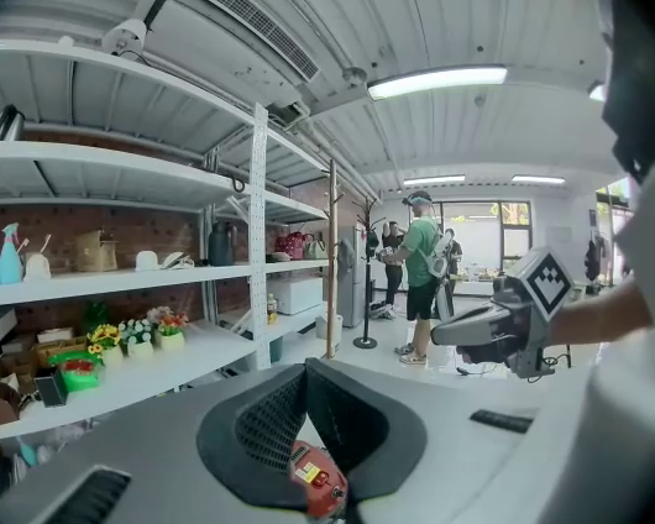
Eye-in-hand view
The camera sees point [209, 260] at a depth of 79.5 centimeters.
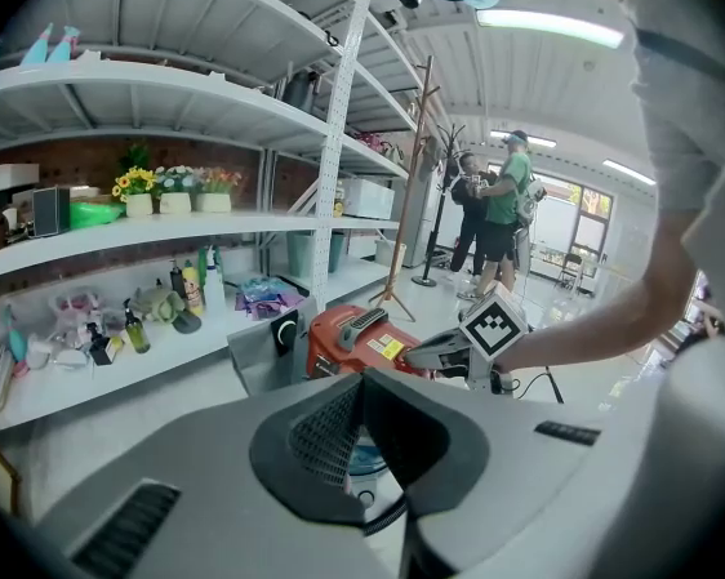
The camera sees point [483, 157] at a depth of 396.2 centimeters.
